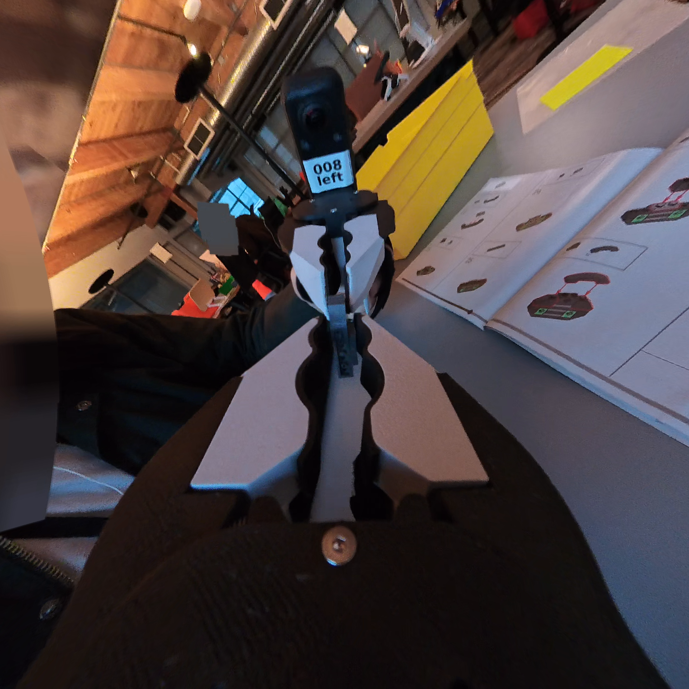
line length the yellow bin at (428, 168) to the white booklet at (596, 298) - 33 centimeters.
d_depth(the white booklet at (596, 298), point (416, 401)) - 9 centimeters.
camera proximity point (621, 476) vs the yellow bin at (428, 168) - Point (621, 476).
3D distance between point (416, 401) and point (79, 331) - 43 centimeters.
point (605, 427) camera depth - 14 centimeters.
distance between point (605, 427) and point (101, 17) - 368 centimeters.
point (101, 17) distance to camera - 213 centimeters.
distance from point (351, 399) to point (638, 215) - 26 centimeters.
